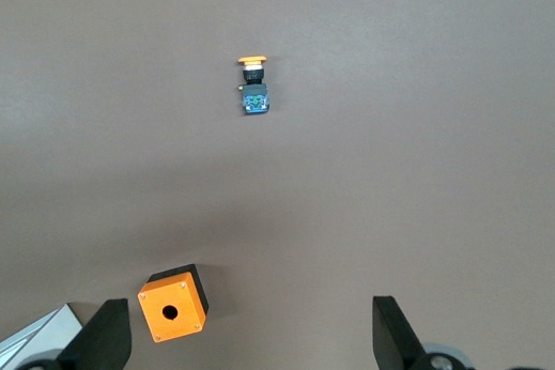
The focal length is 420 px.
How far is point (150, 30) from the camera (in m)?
0.581
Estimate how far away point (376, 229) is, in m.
0.621
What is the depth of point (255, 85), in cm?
56.5
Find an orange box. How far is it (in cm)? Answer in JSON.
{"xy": [172, 299], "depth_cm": 57.3}
